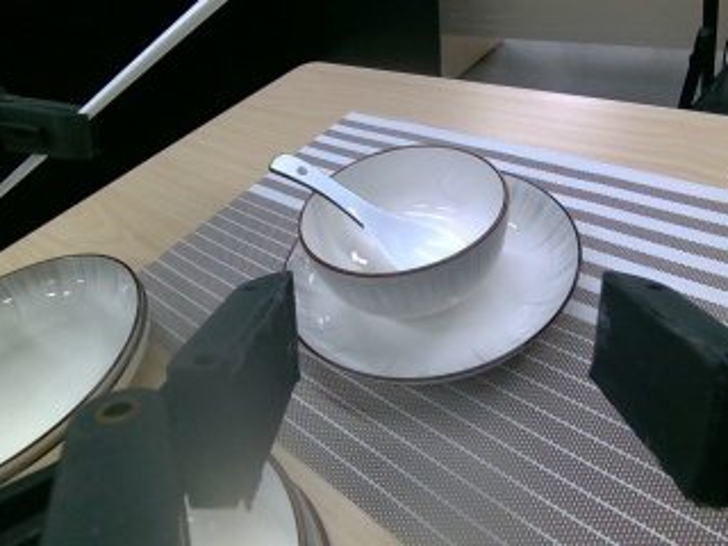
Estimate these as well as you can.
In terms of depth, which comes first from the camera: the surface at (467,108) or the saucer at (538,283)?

the saucer at (538,283)

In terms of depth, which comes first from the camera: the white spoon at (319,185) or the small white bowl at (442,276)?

the small white bowl

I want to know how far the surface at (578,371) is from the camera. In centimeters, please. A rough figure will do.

about 25 cm

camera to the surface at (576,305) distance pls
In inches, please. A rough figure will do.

about 11 in

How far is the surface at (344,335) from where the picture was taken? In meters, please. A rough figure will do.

about 0.29 m

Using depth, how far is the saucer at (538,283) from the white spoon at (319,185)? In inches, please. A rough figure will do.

about 6 in

